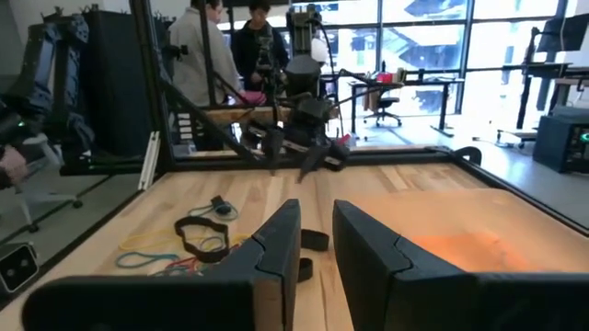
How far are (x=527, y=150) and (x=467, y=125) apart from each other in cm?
85.5

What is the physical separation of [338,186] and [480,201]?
0.269 m

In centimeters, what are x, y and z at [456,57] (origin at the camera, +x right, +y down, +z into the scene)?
(225.0, -146.3, 409.4)

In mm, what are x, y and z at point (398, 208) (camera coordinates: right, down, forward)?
(157, 66, 448)

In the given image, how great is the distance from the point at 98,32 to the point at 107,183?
1432 mm

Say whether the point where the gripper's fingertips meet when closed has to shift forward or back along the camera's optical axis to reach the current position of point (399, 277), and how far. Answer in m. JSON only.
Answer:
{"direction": "back", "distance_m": 0.050}

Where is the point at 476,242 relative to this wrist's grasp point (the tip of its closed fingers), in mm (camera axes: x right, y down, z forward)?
(248, 92, 312)

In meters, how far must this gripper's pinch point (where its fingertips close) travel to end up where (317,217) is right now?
0.408

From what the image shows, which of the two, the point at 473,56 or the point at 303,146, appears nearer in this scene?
the point at 303,146

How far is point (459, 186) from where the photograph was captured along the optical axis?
1.983 ft

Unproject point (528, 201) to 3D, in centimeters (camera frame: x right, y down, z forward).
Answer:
(38.4, 6.2, 48.5)

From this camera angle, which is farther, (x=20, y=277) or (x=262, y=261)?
(x=20, y=277)

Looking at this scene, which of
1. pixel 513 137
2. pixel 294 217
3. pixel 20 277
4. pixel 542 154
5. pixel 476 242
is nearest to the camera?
pixel 294 217

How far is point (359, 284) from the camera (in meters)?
0.080

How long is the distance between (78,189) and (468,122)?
4650mm

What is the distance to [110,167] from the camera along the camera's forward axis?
79.0 cm

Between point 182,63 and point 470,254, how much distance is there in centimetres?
197.7

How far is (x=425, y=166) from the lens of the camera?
2.373 ft

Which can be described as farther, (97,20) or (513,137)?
(513,137)

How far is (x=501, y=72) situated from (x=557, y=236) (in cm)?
457.4

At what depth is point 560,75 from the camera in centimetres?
300.8

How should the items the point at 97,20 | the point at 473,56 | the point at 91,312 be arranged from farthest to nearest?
the point at 473,56 → the point at 97,20 → the point at 91,312

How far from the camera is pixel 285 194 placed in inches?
23.83

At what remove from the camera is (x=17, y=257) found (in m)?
0.355

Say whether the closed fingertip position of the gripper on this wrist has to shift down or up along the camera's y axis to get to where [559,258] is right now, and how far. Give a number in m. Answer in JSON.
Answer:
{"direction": "down", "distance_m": 0.096}

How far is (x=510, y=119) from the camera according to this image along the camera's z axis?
3.822 meters

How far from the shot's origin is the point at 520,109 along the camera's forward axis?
3.470m
